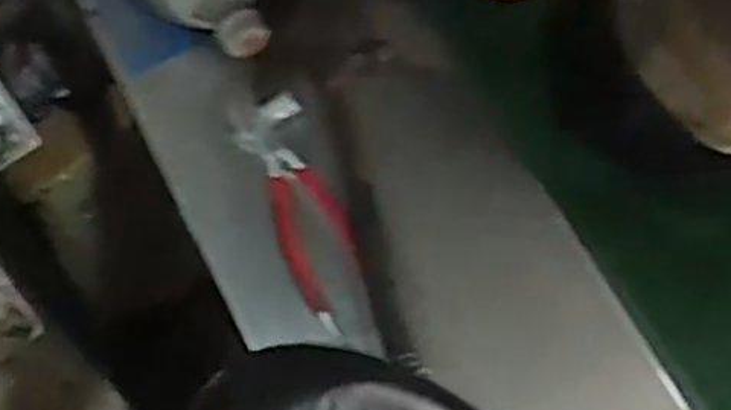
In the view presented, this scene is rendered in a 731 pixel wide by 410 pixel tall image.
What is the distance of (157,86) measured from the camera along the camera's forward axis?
0.727 metres

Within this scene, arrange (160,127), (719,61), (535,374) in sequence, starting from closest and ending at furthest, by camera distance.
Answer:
(719,61), (535,374), (160,127)

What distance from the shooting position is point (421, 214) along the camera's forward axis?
26.86 inches

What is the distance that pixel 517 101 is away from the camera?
78.9 cm

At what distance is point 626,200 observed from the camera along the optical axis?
0.778 meters

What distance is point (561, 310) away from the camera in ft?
2.180

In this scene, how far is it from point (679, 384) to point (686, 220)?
14.7 centimetres

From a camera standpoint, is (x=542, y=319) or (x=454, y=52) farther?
(x=454, y=52)

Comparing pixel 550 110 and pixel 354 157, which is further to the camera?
pixel 550 110

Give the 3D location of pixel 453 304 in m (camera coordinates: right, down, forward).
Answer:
(0.055, 0.062, 0.655)

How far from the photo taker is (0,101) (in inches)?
26.53

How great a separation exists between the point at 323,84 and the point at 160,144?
12.0 cm

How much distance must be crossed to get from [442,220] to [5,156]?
29.1 cm

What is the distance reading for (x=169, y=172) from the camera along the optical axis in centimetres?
70.4

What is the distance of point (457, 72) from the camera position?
78.6cm

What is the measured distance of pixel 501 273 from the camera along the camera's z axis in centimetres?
67.0

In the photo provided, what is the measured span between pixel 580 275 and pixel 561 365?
6.4 cm

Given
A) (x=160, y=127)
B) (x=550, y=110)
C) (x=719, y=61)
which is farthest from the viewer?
(x=550, y=110)

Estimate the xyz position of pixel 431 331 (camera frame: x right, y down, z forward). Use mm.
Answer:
(41, 79, 645)

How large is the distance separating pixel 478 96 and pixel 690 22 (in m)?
0.497

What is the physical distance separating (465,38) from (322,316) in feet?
0.826

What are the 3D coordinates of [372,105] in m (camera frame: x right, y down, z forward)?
(0.005, -0.069, 0.717)

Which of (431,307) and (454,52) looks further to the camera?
(454,52)
